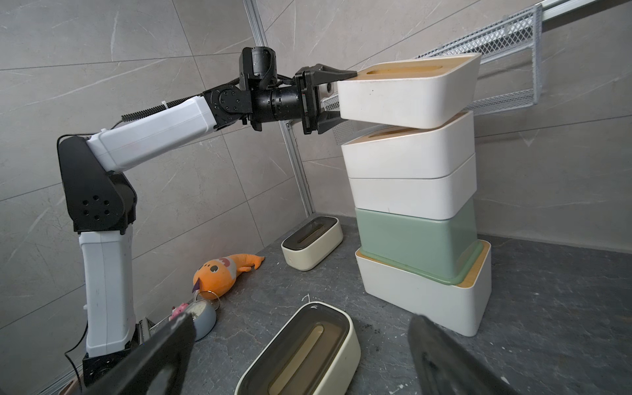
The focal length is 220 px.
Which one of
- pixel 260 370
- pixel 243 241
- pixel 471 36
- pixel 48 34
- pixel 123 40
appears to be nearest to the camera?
pixel 260 370

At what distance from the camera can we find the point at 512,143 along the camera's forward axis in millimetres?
481

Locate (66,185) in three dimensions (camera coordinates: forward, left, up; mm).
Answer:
(304, 327, 17)

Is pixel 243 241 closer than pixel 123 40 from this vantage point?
No

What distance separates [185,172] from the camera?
736mm

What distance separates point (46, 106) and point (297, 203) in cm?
80.7

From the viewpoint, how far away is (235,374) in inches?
16.54

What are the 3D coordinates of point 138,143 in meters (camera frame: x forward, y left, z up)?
(0.327, 0.246, 0.075)

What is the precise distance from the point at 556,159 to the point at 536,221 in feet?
0.441

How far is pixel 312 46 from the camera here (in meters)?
0.741

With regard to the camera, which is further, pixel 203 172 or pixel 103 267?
pixel 203 172

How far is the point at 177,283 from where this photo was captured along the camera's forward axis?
2.395 feet

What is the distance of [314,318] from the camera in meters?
0.392

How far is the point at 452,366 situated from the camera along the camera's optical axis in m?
0.069

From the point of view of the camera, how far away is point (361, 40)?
619mm

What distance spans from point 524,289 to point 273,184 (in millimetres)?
795

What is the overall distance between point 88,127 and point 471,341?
0.954 meters
